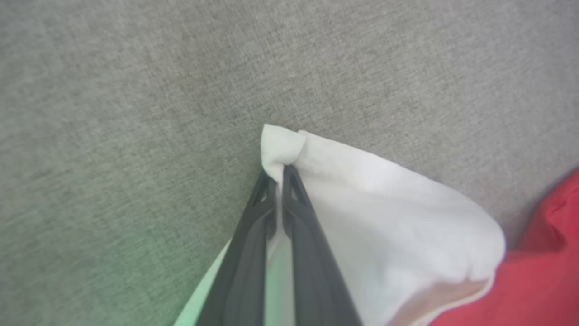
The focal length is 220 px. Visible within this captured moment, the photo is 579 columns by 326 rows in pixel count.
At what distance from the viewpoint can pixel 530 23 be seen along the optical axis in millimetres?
113

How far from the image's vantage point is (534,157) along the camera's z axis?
0.114 m

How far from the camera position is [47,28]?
0.249ft
